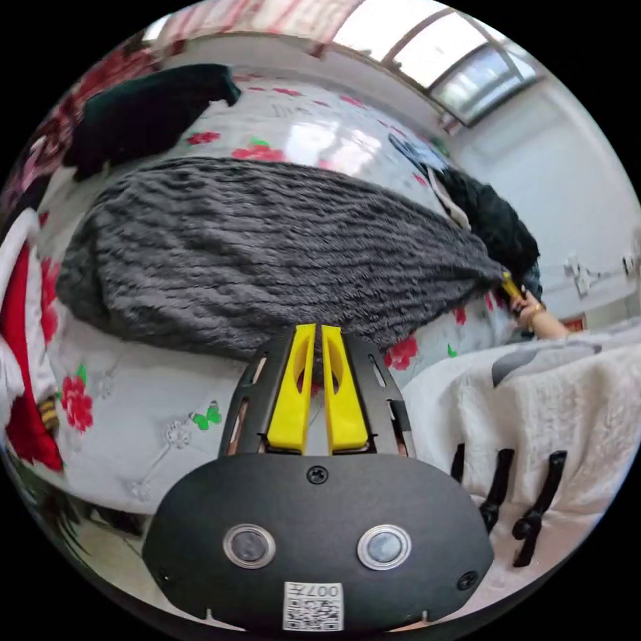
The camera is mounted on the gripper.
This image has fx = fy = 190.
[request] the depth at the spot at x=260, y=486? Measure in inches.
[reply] About 1.6 inches.
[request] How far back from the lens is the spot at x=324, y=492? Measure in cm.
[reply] About 3.9 centimeters.
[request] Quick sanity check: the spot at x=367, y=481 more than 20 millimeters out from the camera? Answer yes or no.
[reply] Yes.
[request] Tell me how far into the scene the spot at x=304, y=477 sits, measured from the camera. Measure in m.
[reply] About 0.043 meters.
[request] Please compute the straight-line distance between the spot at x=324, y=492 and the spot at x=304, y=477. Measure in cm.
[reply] About 0.7 centimeters.
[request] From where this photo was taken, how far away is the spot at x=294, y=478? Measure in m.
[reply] About 0.043 meters.
